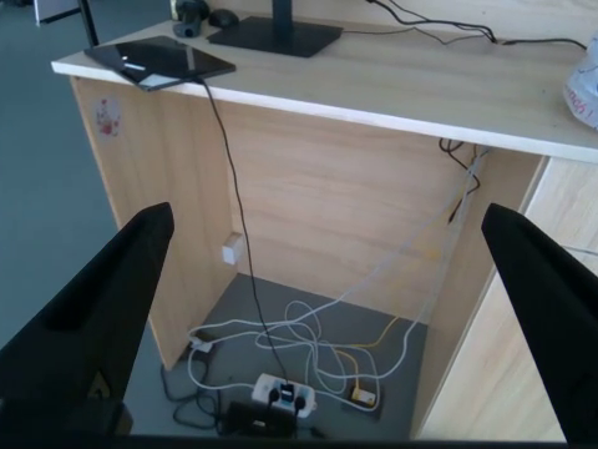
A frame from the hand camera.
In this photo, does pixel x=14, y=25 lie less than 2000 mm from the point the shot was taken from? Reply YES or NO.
NO
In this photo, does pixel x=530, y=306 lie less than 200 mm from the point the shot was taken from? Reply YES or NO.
YES
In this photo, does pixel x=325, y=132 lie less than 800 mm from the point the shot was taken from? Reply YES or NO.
NO
